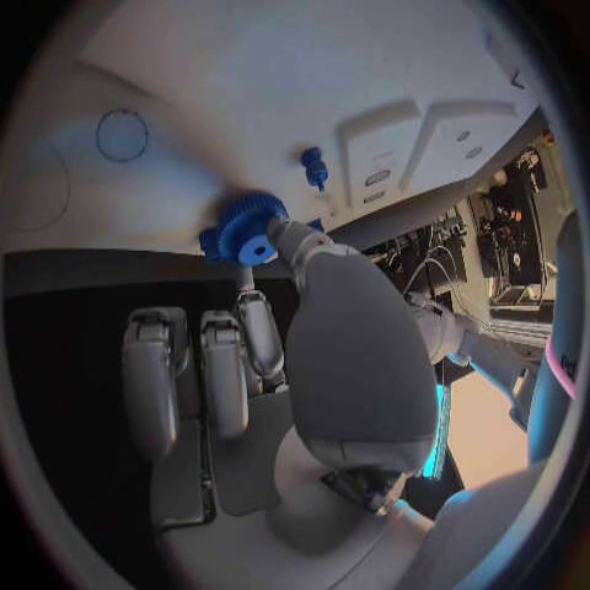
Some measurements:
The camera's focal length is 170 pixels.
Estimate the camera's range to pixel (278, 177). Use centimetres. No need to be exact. Roughly 11 centimetres from the viewpoint.
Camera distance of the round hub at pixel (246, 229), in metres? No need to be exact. About 0.12 metres.
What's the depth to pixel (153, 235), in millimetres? That's 100 millimetres.
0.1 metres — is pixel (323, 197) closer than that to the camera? nope
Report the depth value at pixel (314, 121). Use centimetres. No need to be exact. Pixel (314, 121) sits about 7 centimetres away.
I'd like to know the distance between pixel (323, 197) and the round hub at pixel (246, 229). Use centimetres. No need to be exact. Somewhere around 8 centimetres.
